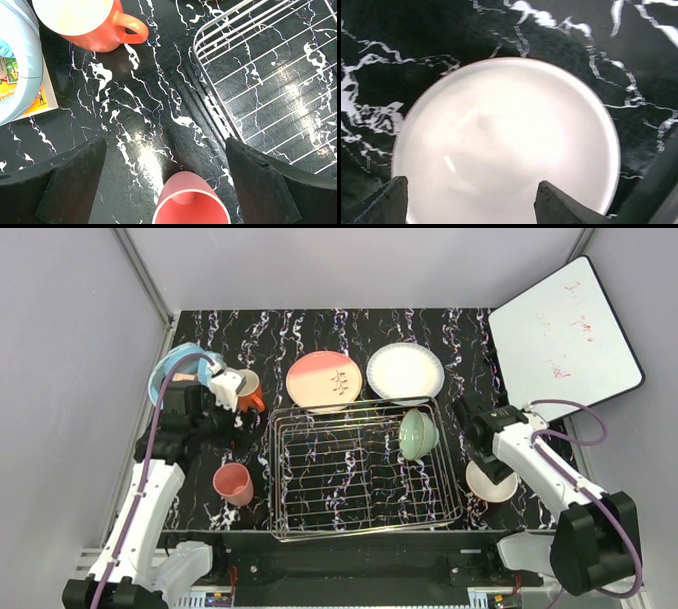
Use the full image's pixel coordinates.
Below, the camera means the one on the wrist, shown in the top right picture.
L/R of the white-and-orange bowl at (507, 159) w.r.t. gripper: right
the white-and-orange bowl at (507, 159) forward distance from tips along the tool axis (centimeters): 4.4
